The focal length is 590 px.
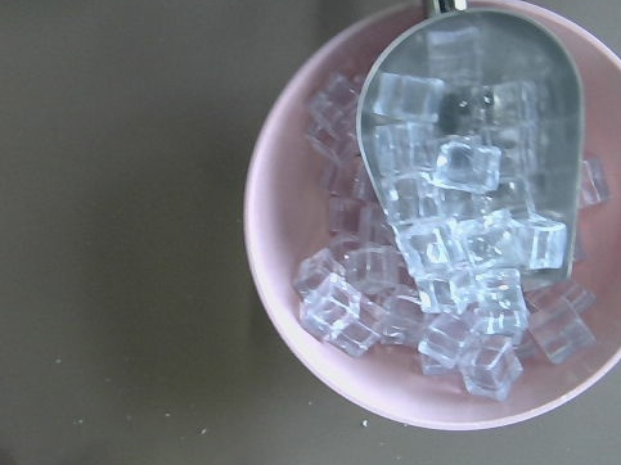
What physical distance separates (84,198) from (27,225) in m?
0.04

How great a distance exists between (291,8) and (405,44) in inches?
5.08

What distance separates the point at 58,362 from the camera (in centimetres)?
36.5

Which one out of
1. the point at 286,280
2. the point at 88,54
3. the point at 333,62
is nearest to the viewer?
the point at 333,62

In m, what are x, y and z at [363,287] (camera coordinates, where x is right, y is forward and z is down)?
(0.028, 0.310, 0.029)

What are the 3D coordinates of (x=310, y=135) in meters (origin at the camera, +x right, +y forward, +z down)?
(0.000, 0.314, -0.051)

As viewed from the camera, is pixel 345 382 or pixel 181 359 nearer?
pixel 345 382

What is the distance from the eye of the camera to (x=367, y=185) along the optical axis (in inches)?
12.83

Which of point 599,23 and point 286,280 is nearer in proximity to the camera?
point 286,280

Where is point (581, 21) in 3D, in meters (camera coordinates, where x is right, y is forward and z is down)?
(0.168, 0.363, -0.131)

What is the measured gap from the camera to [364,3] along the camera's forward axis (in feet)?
1.19

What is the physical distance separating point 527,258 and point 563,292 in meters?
0.04

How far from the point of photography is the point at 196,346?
1.200 ft

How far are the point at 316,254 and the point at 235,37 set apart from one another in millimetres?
144

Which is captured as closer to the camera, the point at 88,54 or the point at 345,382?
the point at 345,382

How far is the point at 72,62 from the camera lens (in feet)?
1.18

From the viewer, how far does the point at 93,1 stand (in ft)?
1.18

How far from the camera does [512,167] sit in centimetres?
27.6

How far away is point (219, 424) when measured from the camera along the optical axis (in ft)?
1.20

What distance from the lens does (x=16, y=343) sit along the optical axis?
36.4 centimetres

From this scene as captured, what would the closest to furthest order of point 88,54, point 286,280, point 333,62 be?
point 333,62, point 286,280, point 88,54

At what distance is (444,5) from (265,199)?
0.12 metres

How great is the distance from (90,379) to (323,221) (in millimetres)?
171
